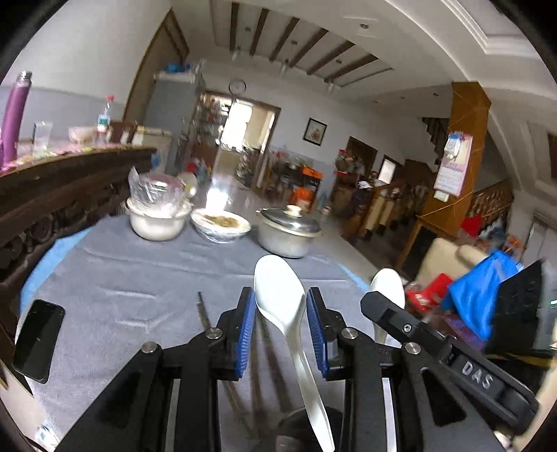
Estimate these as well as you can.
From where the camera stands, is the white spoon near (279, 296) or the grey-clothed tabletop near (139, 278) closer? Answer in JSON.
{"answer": "white spoon"}
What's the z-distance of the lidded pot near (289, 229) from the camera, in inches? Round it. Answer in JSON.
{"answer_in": 23}
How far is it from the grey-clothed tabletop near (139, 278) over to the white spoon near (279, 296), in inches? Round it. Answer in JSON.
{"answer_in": 14}
